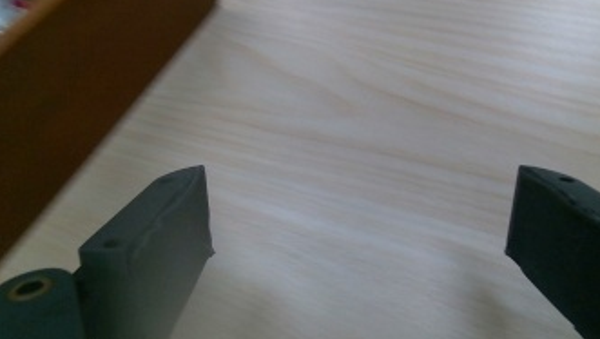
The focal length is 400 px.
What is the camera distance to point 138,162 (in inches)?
6.05

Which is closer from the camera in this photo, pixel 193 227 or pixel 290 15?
pixel 193 227

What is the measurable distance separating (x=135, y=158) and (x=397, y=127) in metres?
0.10

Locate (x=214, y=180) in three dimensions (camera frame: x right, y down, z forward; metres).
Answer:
(-0.031, 0.004, 0.145)

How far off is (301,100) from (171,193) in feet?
0.29

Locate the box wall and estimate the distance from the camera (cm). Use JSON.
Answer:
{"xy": [49, 100], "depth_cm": 13.5}

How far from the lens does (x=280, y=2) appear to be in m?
0.19

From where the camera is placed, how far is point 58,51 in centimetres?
13.2

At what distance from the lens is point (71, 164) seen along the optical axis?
150 mm

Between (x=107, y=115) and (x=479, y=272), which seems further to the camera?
(x=107, y=115)

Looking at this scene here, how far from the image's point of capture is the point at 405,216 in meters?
0.13

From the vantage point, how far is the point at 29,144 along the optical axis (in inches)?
5.27

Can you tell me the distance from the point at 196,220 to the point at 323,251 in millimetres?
49

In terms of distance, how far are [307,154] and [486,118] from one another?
0.224ft

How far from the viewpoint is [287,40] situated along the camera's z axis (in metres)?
0.18

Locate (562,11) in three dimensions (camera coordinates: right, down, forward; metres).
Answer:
(0.116, -0.070, 0.165)

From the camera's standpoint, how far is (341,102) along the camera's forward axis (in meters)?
0.16
